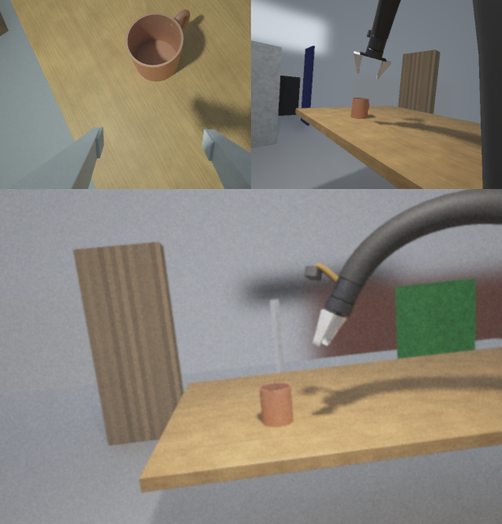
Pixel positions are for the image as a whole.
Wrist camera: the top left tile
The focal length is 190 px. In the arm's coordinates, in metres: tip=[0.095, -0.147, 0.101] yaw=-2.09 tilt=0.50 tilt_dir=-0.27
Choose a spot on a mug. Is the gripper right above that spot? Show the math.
Mug: at (156, 43)
Spot straight below the gripper: (160, 128)
Offset right in the picture ~ -0.006 m
Offset up in the picture ~ 0.145 m
Picture right, in the arm's axes = (cos(yaw), sin(yaw)) = (cos(-2.09), sin(-2.09)) = (-0.496, -0.868)
Picture up, in the arm's axes = (-sin(yaw), cos(yaw)) = (0.868, -0.496)
Move = offset right * picture right + offset up * picture up = -0.006 * (-0.496, -0.868) + 0.145 * (0.868, -0.496) = (0.129, -0.067) m
Goal = tip + move = (0.095, -0.147) + (0.129, -0.067) = (0.224, -0.214) m
Length of the move = sqrt(0.129**2 + (-0.067)**2) = 0.145 m
Lined up (within 0.02 m)? 0.145 >= 0.02, so no
